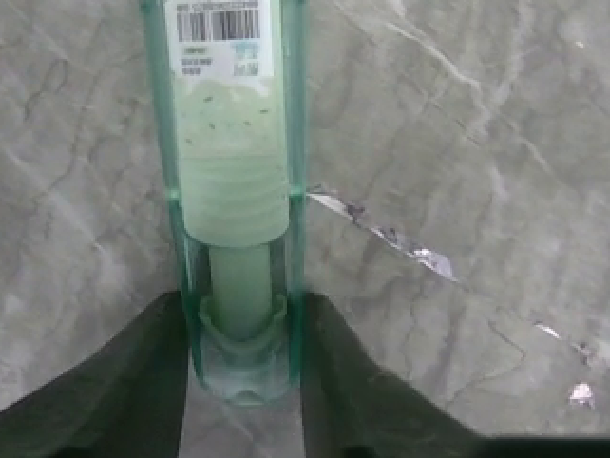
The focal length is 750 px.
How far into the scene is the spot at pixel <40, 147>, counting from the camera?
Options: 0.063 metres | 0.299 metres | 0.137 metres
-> 0.137 metres
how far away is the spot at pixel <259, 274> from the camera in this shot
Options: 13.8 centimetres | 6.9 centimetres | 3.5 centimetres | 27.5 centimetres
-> 13.8 centimetres
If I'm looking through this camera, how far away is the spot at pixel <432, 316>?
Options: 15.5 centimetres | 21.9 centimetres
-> 15.5 centimetres
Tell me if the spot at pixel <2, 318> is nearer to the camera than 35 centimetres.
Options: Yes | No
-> Yes
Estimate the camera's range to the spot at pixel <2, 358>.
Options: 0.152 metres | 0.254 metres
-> 0.152 metres
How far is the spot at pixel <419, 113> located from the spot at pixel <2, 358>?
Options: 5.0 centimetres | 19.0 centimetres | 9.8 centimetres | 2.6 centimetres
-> 9.8 centimetres
